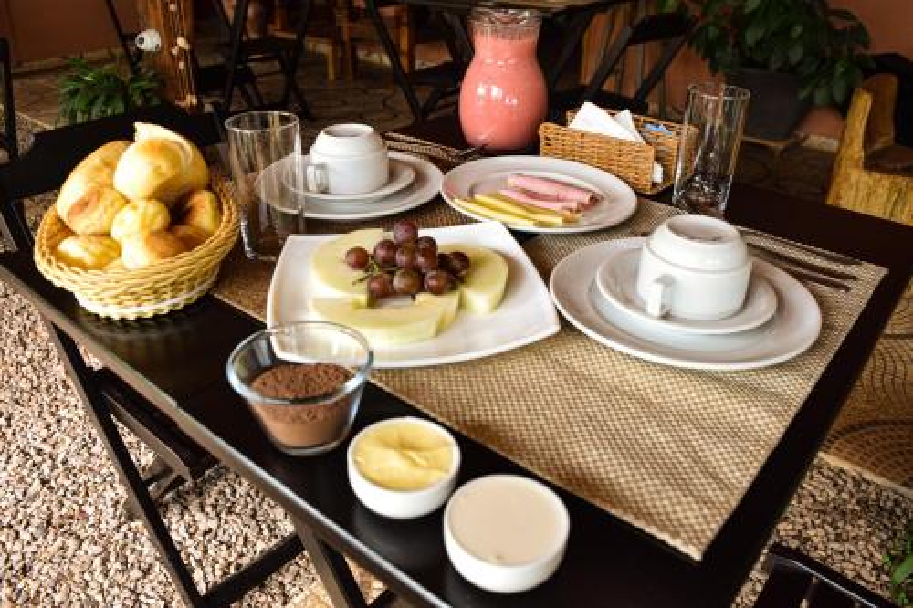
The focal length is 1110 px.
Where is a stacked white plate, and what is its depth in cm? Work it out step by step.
Pixel: (680, 338)
Edges: (550, 289), (817, 336)
Span in pixels = sqrt((817 - 550)^2 + (336 - 289)^2) = 271 px
True span ≈ 21.8 cm
Depth = focal length * true span / span in pixels = 1110 * 21.8 / 271 = 89.3 cm
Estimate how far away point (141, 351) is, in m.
0.874
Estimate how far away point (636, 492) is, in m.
0.738
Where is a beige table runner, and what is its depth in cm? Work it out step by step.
Pixel: (616, 404)
Edges: (221, 294), (780, 431)
Span in pixels = sqrt((780 - 221)^2 + (431 - 294)^2) = 576 px
True span ≈ 41.6 cm
Depth = focal length * true span / span in pixels = 1110 * 41.6 / 576 = 80.2 cm
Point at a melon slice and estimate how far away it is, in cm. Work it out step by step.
Pixel: (391, 318)
Edges: (314, 311), (451, 318)
Span in pixels = sqrt((451 - 314)^2 + (318 - 311)^2) = 137 px
True span ≈ 10.6 cm
Depth = focal length * true span / span in pixels = 1110 * 10.6 / 137 = 85.9 cm
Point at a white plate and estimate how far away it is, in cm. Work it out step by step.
Pixel: (464, 331)
Edges: (271, 287), (556, 313)
Span in pixels = sqrt((556 - 271)^2 + (313 - 287)^2) = 286 px
True span ≈ 23.2 cm
Depth = focal length * true span / span in pixels = 1110 * 23.2 / 286 = 90.0 cm
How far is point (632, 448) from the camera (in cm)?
77.3
